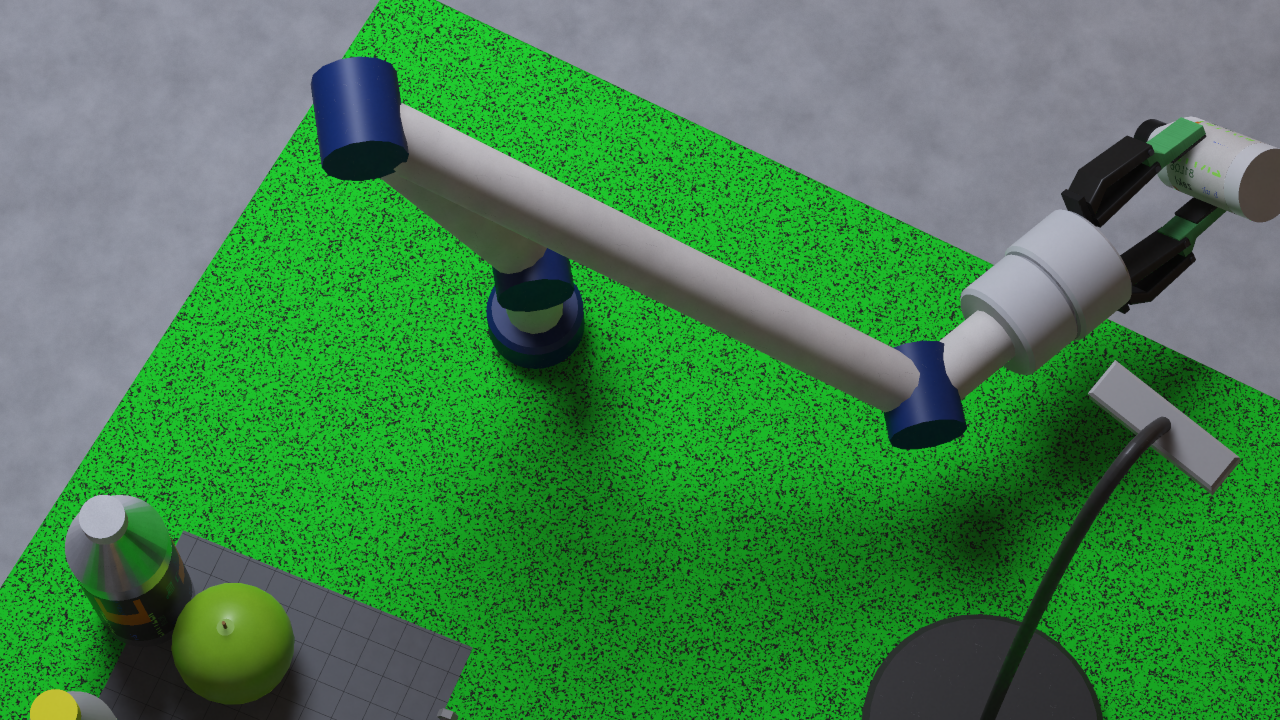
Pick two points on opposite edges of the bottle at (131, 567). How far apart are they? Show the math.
Actual size ≈ 6.7 cm
Endpoints: (84, 592), (175, 546)
Size in pixels = √((175 − 84)² + (592 − 546)²) = 102 px
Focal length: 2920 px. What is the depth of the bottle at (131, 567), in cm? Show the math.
Depth = focal length × actual size / size in pixels = 2920 × 6.7 / 102 = 191.8 cm
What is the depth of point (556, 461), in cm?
210.4
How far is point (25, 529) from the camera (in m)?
2.969
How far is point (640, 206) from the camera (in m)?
2.181
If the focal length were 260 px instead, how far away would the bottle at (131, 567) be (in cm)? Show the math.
Depth = focal length × actual size / size in pixels = 260 × 6.7 / 102 = 17.1 cm
